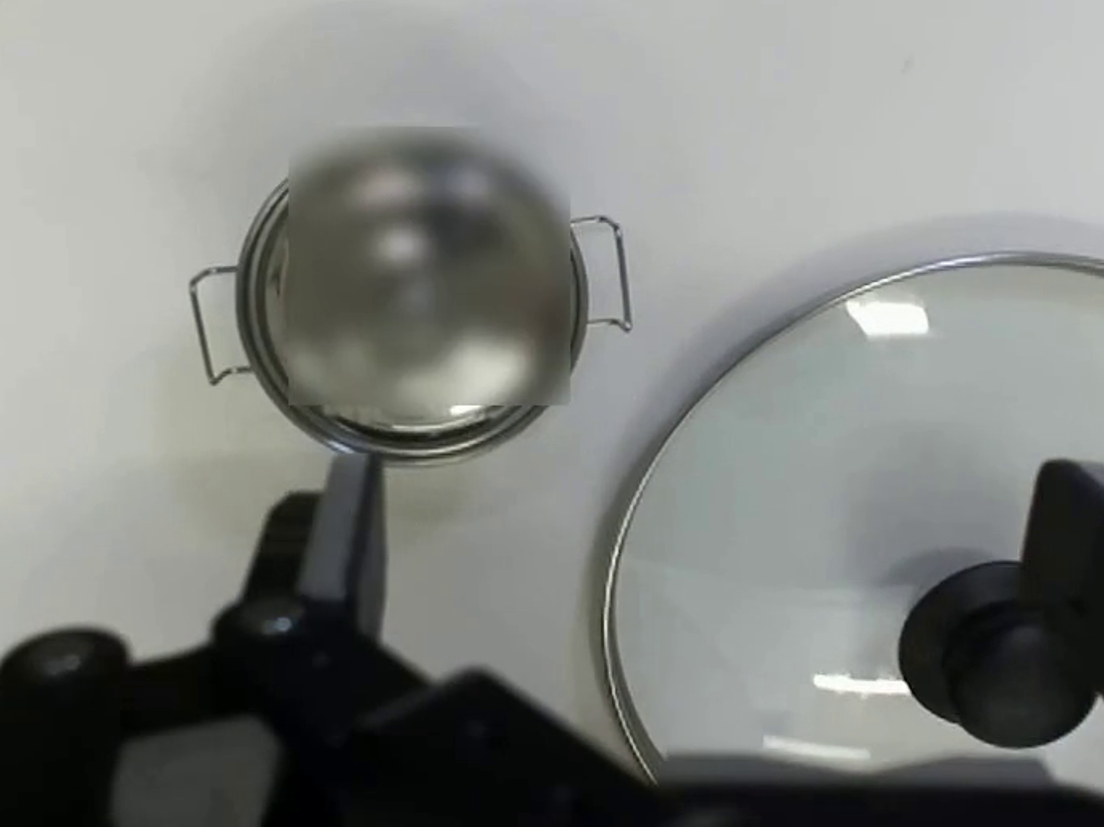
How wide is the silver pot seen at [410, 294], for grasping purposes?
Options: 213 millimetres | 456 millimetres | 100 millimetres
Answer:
100 millimetres
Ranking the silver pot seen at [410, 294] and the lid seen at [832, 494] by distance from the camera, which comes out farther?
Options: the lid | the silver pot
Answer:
the lid
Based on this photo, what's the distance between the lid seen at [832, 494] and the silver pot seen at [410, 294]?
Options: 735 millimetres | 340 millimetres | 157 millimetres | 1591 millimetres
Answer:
157 millimetres
